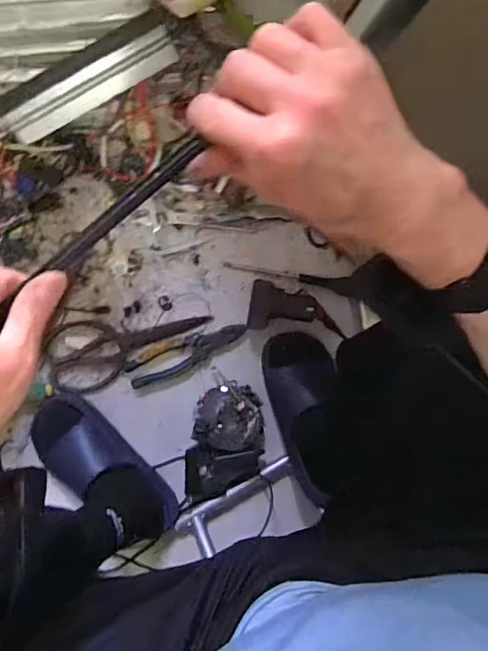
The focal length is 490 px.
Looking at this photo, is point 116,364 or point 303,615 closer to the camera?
point 303,615

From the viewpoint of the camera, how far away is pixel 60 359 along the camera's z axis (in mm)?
762

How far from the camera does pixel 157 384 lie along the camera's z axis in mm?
801

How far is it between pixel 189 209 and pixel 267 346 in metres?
0.251

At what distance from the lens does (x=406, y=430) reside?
62.3 centimetres

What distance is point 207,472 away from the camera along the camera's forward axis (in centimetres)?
81.8

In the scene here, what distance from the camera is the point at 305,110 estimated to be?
9.67 inches

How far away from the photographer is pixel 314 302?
0.755 metres

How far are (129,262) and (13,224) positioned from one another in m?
0.180

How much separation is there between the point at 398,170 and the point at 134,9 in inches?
26.37

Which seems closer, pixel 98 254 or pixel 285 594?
pixel 285 594

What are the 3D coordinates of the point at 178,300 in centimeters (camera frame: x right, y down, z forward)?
(-10.7, -4.1, 80.0)

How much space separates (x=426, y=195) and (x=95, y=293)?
610 mm

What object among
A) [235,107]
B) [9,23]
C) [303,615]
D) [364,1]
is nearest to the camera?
[235,107]

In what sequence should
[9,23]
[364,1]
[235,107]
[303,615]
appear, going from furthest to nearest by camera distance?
[9,23] > [364,1] > [303,615] > [235,107]

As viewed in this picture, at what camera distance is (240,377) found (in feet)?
2.675

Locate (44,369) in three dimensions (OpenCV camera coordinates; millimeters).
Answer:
(-312, 69, 773)

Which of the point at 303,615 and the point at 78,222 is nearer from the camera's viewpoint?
the point at 303,615

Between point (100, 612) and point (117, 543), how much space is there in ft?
0.706

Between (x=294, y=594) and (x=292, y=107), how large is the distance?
40.0cm

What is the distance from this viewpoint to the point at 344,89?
9.75 inches

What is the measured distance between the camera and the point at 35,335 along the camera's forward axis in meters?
0.322

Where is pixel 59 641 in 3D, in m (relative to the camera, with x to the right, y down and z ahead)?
(-0.162, 0.277, 0.433)
